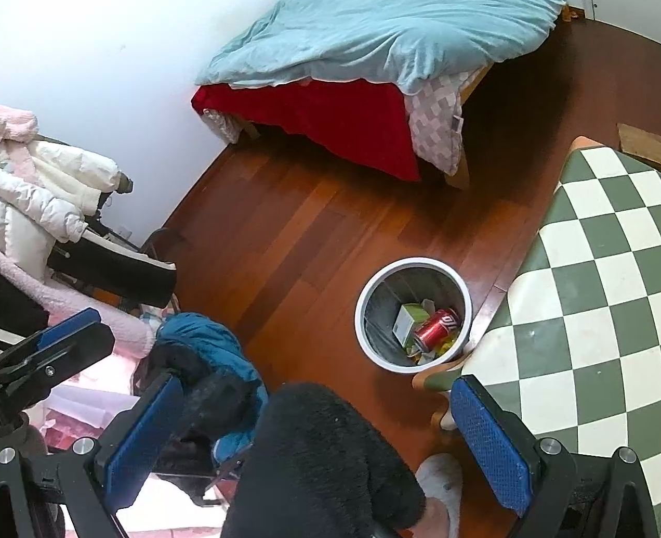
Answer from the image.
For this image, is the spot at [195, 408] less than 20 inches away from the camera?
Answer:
nope
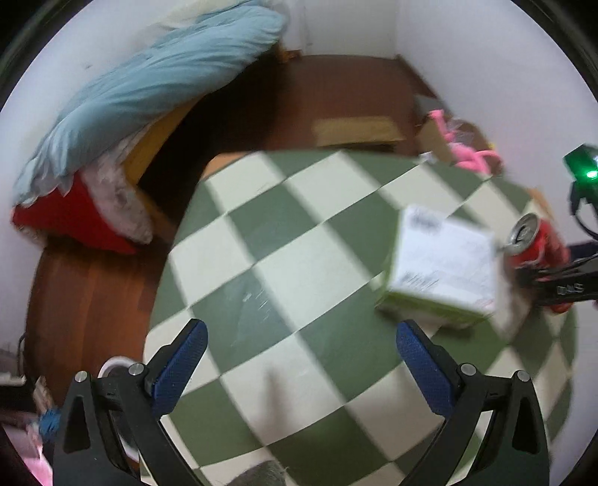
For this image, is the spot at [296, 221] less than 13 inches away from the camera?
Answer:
yep
